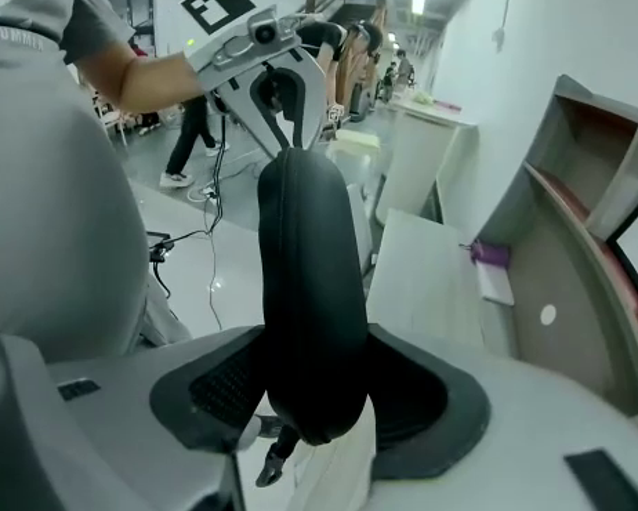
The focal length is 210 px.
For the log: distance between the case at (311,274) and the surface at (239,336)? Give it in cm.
About 4.6 cm, straight-line.
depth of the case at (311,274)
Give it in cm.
It's about 9.6 cm away.
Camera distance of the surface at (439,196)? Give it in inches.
About 58.3 in.
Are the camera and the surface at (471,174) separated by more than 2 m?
No
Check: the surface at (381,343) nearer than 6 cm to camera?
No
